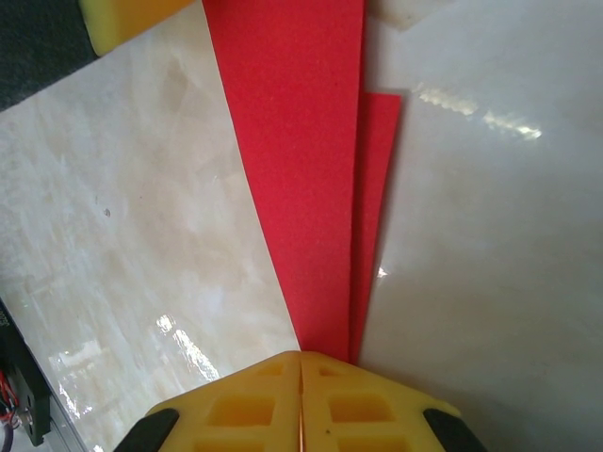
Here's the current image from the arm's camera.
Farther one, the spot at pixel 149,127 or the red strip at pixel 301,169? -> The spot at pixel 149,127
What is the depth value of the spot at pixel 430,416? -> About 0.061 m
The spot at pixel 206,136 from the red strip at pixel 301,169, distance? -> About 0.036 m
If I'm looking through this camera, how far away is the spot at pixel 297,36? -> About 0.072 m
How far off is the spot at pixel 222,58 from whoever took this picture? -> About 0.085 m
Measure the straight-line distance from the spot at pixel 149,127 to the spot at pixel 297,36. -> About 0.066 m
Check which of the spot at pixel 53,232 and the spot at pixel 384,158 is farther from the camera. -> The spot at pixel 53,232
